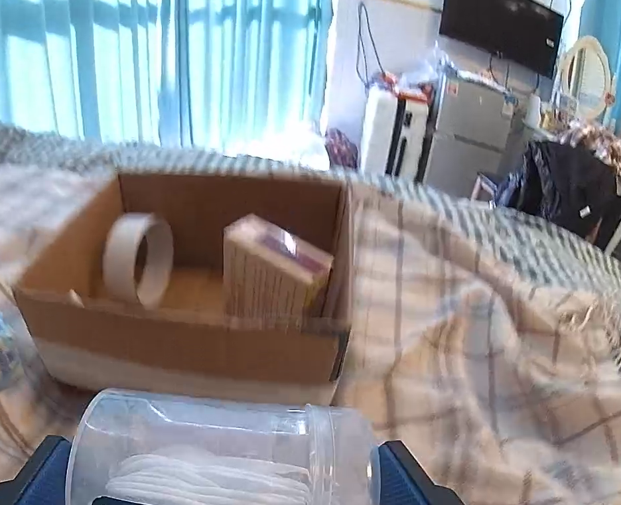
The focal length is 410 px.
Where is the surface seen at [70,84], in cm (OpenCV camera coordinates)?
(-84.6, -68.2, 126.4)

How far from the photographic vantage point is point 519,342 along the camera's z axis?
329 mm

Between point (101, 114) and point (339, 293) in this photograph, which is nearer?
point (339, 293)

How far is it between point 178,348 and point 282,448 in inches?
5.51

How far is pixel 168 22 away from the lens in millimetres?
2015

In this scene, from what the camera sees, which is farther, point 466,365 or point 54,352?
point 466,365

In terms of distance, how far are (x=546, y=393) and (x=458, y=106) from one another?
1.86 metres

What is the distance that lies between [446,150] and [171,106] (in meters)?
1.58

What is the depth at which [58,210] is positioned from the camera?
45.2cm

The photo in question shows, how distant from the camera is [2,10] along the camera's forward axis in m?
0.82

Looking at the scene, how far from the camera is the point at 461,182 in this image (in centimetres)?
201.2

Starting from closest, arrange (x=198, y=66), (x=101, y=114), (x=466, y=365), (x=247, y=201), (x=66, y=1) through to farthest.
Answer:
1. (x=466, y=365)
2. (x=247, y=201)
3. (x=66, y=1)
4. (x=101, y=114)
5. (x=198, y=66)

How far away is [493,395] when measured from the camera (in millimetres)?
317

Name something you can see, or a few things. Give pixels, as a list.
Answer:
- clear jar (225, 487)

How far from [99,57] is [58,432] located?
169.4 cm

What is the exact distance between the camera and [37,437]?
22.2 centimetres

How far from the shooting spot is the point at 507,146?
2072 mm

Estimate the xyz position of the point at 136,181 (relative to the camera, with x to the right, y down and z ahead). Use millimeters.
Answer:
(-162, -73, 363)
